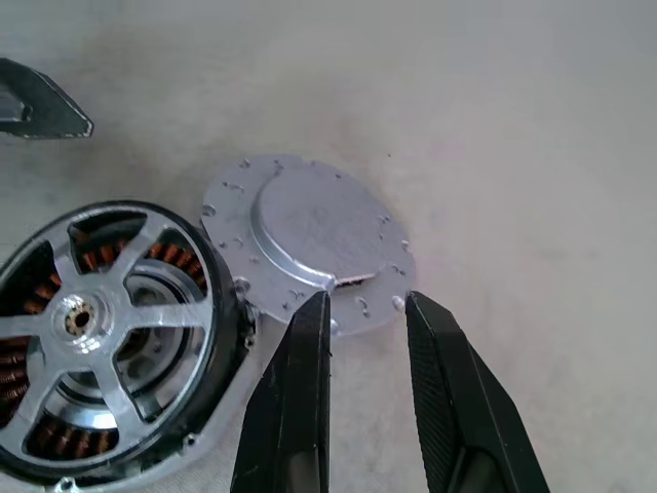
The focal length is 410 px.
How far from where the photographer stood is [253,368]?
0.444ft

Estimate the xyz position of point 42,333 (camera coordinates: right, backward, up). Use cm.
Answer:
(-8.2, -11.8, -2.6)

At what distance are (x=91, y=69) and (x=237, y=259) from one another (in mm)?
168

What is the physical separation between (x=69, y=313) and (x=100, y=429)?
0.118 feet

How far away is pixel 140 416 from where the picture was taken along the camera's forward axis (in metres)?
0.11

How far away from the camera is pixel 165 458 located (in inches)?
4.52

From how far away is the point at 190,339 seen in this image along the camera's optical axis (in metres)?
0.14

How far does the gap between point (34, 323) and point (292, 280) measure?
8.0 centimetres

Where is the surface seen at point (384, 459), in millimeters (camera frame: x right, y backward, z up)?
(22, -146, -77)

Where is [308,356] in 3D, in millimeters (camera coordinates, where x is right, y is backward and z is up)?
(-3, -74, -20)

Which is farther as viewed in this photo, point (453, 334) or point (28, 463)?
point (28, 463)

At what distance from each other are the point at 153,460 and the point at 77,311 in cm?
4.8

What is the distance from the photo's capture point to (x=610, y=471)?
15.2 cm

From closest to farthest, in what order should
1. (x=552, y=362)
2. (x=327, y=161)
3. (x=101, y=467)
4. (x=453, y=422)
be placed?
1. (x=453, y=422)
2. (x=101, y=467)
3. (x=552, y=362)
4. (x=327, y=161)

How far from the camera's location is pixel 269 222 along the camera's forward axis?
14.9 centimetres

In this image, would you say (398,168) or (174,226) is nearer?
(174,226)

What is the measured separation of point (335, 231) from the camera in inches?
6.28

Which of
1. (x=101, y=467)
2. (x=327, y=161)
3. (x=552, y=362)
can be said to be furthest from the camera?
(x=327, y=161)

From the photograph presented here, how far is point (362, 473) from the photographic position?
0.14m

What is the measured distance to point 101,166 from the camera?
0.20 metres

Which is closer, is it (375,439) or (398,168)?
(375,439)

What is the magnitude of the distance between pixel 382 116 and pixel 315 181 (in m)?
0.08

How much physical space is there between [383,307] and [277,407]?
94 millimetres
